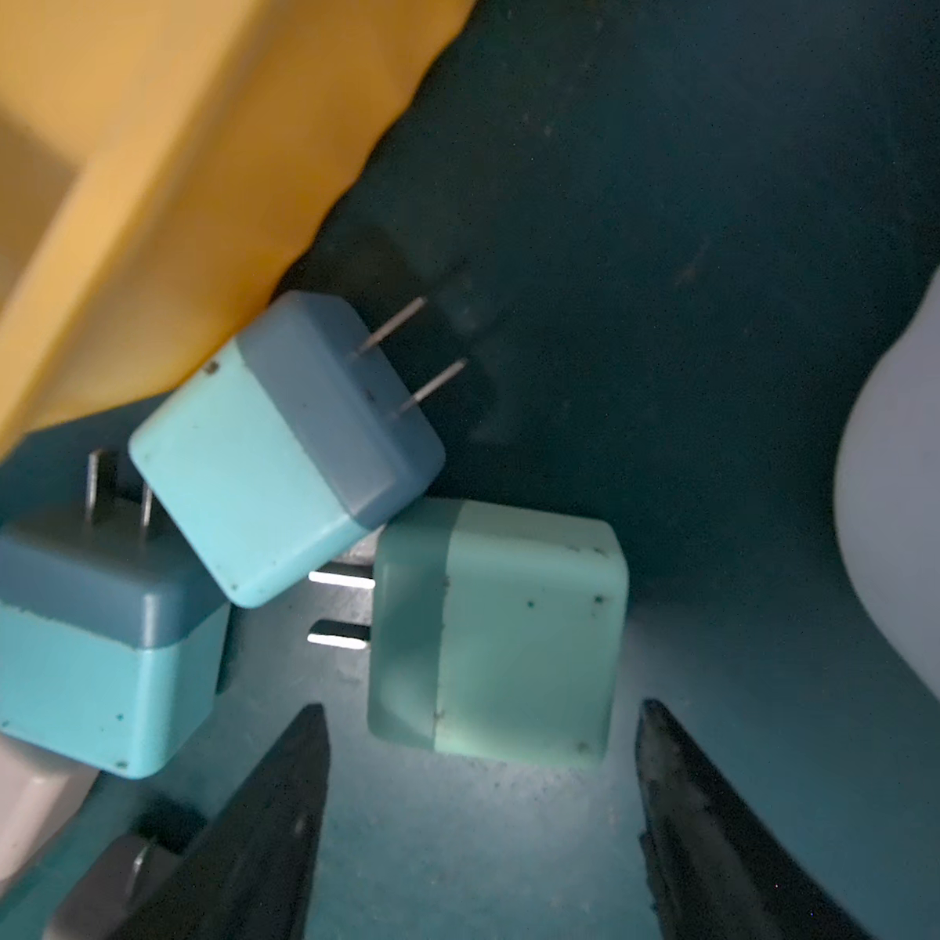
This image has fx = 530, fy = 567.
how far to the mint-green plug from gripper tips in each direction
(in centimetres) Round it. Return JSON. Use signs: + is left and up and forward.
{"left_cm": 0, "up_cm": 2, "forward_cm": 1}
